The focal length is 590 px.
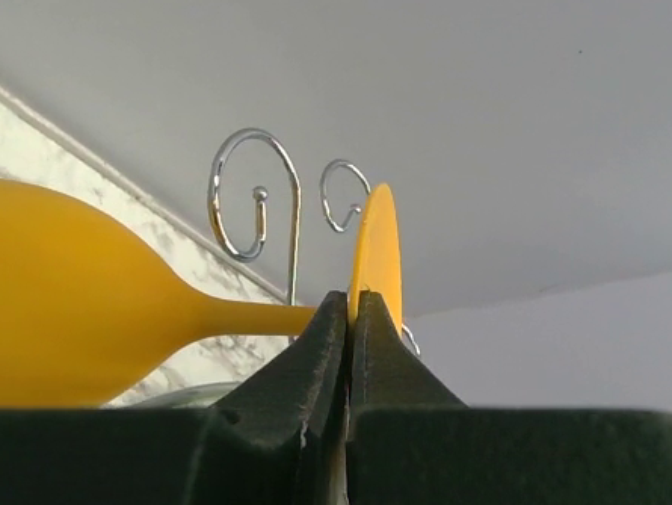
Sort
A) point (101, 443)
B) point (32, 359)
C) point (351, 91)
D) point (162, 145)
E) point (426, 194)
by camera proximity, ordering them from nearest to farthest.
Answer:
point (101, 443)
point (32, 359)
point (351, 91)
point (162, 145)
point (426, 194)

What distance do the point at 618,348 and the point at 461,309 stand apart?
0.929 ft

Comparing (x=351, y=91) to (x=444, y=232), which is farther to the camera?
(x=444, y=232)

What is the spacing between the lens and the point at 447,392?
84 mm

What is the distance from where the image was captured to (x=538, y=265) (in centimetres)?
93.0

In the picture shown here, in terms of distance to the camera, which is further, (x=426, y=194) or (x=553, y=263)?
(x=553, y=263)

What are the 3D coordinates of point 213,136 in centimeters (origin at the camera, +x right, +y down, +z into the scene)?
(-12.6, -12.0, 62.1)

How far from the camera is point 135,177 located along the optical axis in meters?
0.686

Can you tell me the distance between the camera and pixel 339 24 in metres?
0.478

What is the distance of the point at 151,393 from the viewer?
0.651 meters

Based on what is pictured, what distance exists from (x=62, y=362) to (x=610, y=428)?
14.6 centimetres

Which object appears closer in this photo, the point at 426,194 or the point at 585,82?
the point at 585,82

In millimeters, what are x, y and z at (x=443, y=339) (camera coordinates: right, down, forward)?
(202, 162, 1106)

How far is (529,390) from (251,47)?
76.4 cm

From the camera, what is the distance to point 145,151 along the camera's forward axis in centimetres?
64.6

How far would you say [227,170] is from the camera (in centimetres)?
67.9

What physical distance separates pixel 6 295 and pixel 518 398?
38.47 inches

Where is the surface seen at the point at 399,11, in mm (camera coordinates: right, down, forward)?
(51, -192, 462)

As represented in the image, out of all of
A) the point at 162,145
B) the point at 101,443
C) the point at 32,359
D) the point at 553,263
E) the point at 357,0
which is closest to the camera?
the point at 101,443

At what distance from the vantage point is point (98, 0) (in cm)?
46.3

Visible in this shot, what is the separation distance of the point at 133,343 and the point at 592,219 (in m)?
0.747

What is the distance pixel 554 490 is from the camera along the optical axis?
0.031 m

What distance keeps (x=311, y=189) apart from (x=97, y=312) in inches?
22.28
